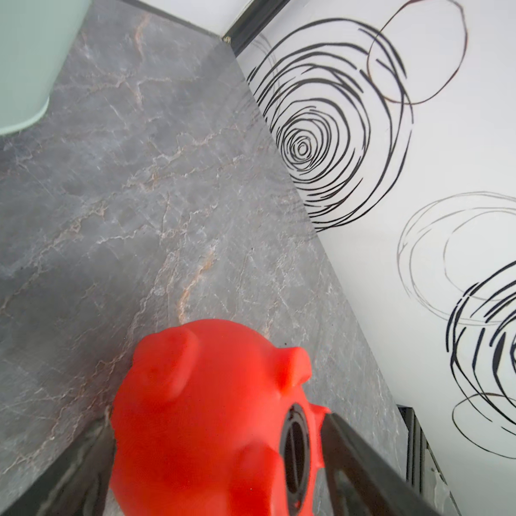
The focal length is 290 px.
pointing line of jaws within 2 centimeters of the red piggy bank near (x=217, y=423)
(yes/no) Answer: yes
